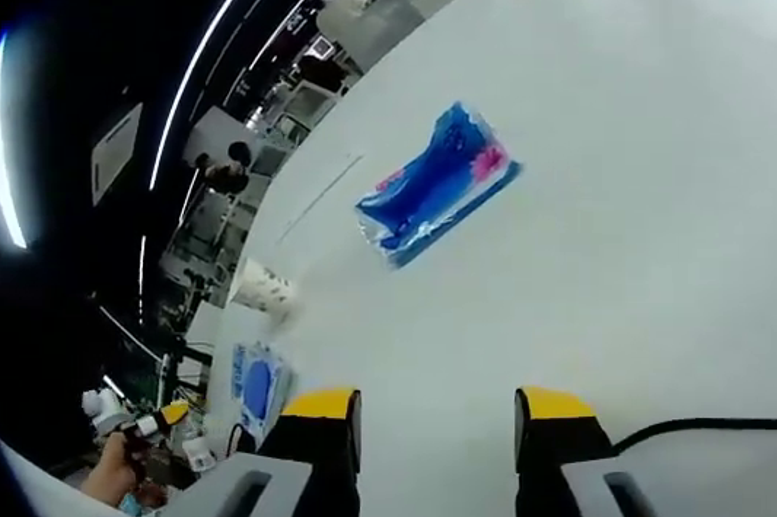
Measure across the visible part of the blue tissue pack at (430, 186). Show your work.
Real size: about 13.4 cm
Edge pixels: (369, 239), (492, 134)
Size in the image = sqrt((492 - 369)^2 + (239 - 134)^2) = 162 px
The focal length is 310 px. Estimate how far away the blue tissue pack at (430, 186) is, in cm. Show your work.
Depth = focal length * real size / size in the image = 310 * 13.4 / 162 = 25.6 cm
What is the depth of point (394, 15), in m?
1.173
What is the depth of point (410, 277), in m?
0.237
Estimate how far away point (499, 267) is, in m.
0.183
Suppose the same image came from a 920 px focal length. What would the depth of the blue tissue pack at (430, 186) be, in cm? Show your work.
Depth = focal length * real size / size in the image = 920 * 13.4 / 162 = 76.1 cm
